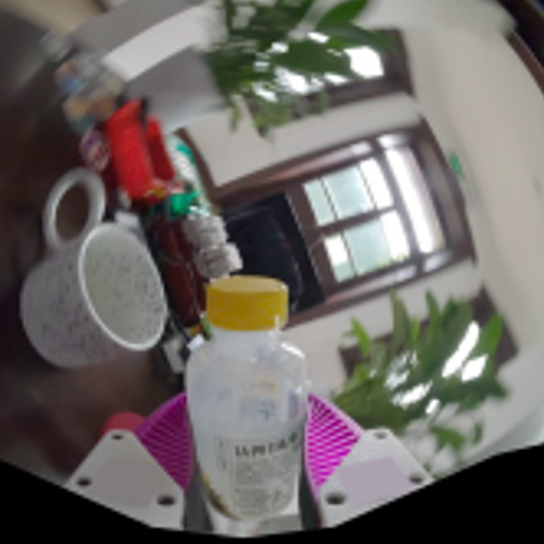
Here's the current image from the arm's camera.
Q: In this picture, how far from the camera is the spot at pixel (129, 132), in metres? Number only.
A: 0.315
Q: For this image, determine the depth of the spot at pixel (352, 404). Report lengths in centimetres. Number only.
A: 48.2
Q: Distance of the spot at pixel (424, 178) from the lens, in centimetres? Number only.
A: 328.8
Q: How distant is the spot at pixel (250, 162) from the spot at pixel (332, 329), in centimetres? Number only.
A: 223.0
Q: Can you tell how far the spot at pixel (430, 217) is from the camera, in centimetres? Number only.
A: 334.8
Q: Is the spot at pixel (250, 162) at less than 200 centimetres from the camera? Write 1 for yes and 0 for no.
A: 0
